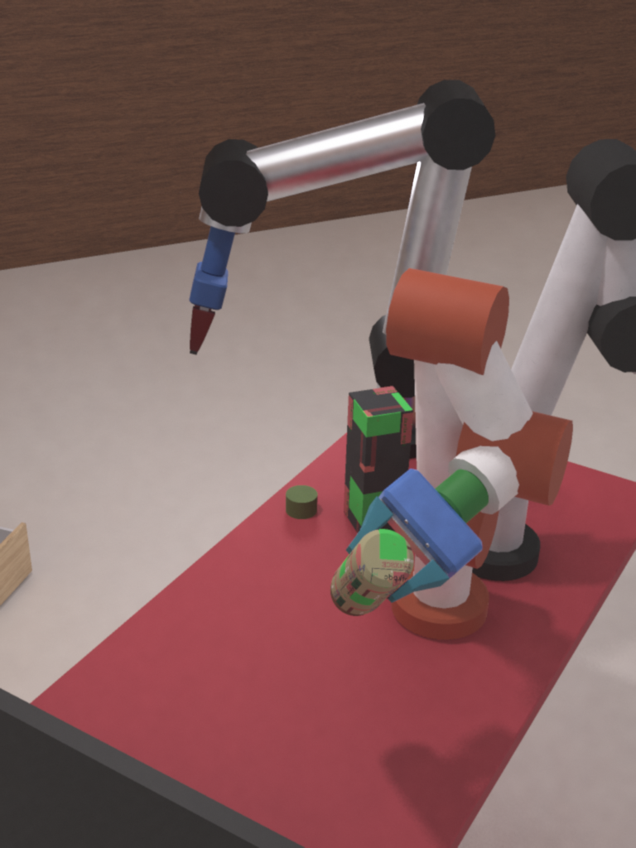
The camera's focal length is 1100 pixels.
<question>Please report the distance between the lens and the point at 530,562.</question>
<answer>Around 159 centimeters.</answer>
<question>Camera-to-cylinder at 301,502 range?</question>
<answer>Around 170 centimeters.</answer>
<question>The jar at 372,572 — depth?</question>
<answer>Around 111 centimeters.</answer>
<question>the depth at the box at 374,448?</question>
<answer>Around 160 centimeters.</answer>
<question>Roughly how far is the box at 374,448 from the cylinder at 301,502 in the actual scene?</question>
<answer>Around 17 centimeters.</answer>
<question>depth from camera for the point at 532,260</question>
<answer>Around 448 centimeters.</answer>
